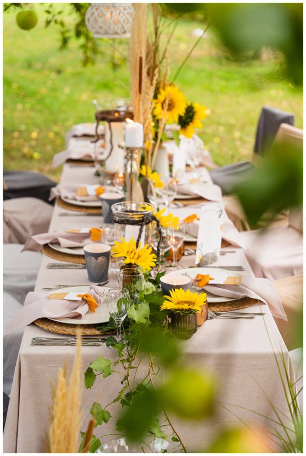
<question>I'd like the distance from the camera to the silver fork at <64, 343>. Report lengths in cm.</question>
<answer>243 centimetres</answer>
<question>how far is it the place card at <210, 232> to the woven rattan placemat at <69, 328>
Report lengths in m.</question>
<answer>0.73 metres</answer>
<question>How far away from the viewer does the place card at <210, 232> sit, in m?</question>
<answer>2.98 metres</answer>
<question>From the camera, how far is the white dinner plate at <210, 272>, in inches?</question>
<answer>113 inches</answer>
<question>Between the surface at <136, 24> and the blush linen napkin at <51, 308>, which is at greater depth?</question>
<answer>The surface at <136, 24></answer>
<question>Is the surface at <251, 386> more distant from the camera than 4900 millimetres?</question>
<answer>No</answer>
